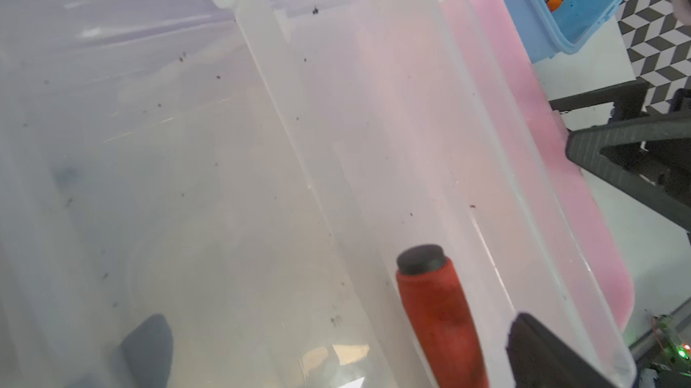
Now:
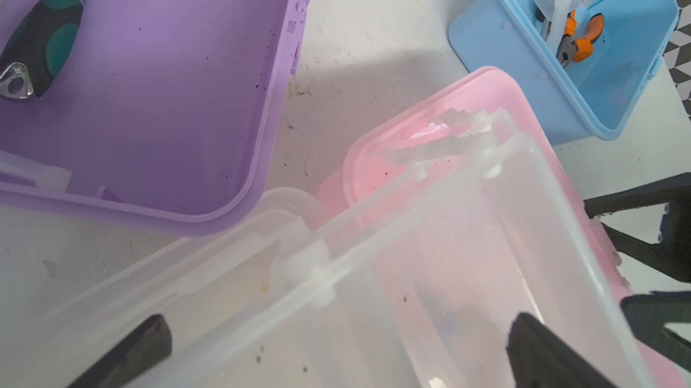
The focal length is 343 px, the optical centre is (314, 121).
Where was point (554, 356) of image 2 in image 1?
on the gripper
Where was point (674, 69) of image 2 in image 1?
[630, 49]
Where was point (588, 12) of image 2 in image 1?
out of view
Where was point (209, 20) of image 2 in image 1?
out of view
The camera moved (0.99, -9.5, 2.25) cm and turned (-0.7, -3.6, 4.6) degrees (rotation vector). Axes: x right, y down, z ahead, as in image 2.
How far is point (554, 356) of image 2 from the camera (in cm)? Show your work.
In image 1: it moves with the camera, so can't triangulate
Depth ≈ 7.0 cm
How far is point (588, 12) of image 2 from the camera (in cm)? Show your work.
In image 1: out of view, so can't triangulate
Depth ≈ 45.0 cm
